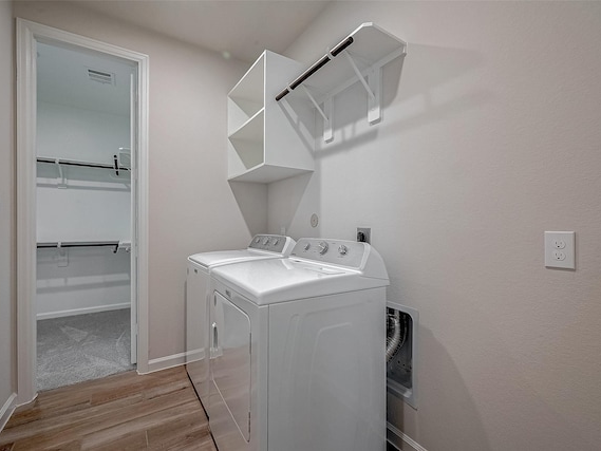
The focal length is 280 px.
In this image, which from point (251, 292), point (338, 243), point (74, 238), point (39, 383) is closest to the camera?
point (251, 292)

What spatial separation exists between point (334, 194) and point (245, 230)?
3.45 ft

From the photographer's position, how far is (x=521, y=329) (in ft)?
3.21

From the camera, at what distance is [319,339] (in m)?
1.09

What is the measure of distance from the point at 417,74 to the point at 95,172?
373cm

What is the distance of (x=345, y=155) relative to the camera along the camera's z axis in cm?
171

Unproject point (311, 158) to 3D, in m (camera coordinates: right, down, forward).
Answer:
(0.07, -0.47, 1.97)

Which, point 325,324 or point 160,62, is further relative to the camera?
point 160,62

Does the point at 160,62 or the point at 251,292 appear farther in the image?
the point at 160,62

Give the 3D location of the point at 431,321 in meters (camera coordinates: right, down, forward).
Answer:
(0.59, 0.43, 1.26)

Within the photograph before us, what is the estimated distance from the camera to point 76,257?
3306mm

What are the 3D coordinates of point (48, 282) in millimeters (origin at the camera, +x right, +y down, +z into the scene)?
(-2913, 659, 3134)

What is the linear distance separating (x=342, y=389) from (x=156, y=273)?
5.36ft

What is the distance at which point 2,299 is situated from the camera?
1530mm

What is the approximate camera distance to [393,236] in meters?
1.42

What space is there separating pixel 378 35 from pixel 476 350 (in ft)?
4.67

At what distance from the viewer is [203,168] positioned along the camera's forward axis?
2.31 m

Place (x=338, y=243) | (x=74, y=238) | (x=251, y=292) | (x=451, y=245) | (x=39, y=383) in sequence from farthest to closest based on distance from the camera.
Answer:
(x=74, y=238), (x=39, y=383), (x=338, y=243), (x=451, y=245), (x=251, y=292)

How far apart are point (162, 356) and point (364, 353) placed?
170 centimetres

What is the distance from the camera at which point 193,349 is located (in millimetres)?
1827

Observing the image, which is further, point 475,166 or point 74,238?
point 74,238

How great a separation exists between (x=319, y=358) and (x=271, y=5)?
2.17m

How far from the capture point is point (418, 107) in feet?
4.29
